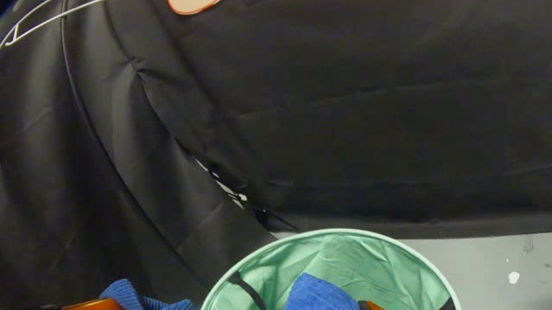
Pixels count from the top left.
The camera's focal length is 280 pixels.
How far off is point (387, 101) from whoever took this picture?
72.9 cm

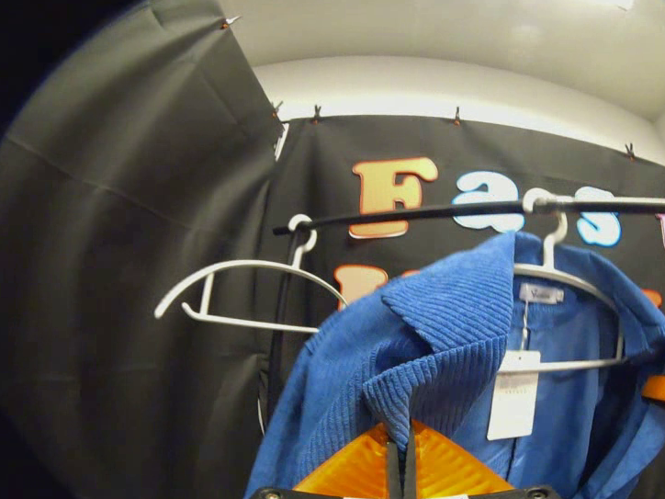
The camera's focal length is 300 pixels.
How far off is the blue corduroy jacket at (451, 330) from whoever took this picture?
12.9 cm

